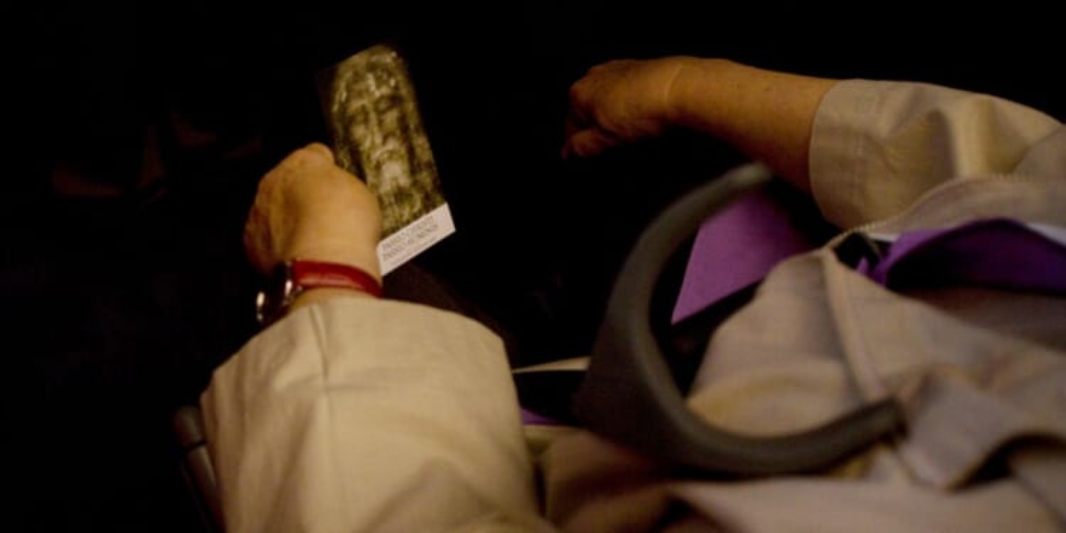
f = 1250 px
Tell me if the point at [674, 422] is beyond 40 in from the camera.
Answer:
nope
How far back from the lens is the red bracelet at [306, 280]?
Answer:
roughly 66.8 cm
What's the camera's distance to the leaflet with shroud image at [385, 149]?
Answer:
roughly 81.6 cm
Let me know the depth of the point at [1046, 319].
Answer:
roughly 53.5 cm
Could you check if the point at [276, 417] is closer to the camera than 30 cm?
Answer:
nope
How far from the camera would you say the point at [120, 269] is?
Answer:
roughly 89.8 cm
